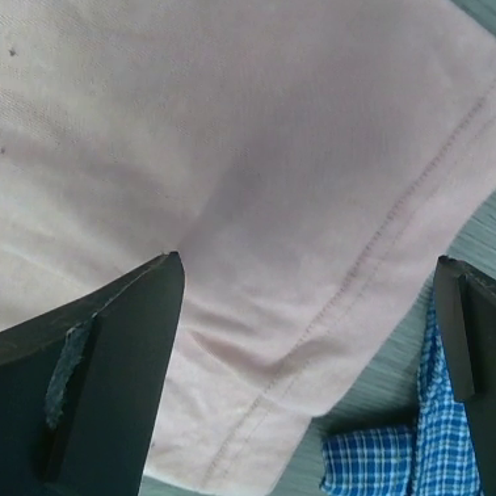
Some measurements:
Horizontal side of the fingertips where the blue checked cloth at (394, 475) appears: right
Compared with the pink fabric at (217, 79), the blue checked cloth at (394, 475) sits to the right in the photo.
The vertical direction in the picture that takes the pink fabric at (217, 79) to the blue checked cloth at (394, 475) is down.
